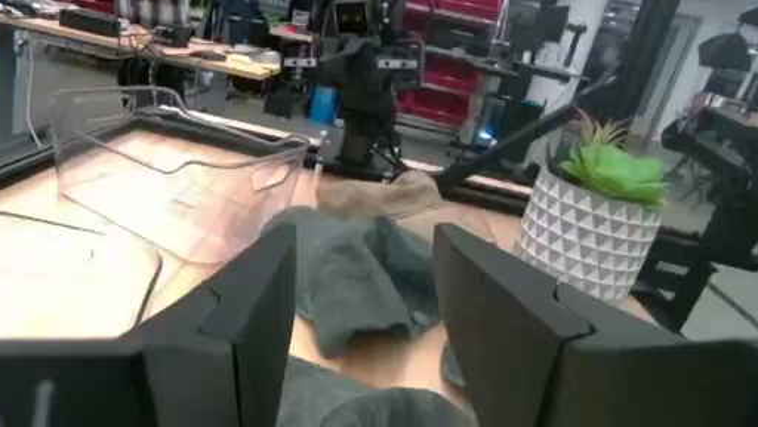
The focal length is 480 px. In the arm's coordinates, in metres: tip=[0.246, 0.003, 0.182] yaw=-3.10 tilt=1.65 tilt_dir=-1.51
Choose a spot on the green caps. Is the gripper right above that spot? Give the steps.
Green caps: pixel (356, 282)
Going straight down, the gripper lands: below the image
Gap right in the image ~ 0.051 m
Gap up in the image ~ 0.253 m
Image right, in the arm's axes = (cos(yaw), sin(yaw)) = (cos(-3.10), sin(-3.10)) = (-0.999, -0.042)
Image up, in the arm's axes = (-sin(yaw), cos(yaw)) = (0.042, -0.999)
Move = gap right * image right + gap up * image up = 0.051 * (-0.999, -0.042) + 0.253 * (0.042, -0.999) = (-0.040, -0.255) m
Goal = tip + move = (0.246, 0.003) + (-0.040, -0.255) = (0.206, -0.252) m
Distance to move = sqrt((-0.040)**2 + (-0.255)**2) = 0.258 m
Lined up (within 0.02 m)? 0.258 >= 0.02, so no
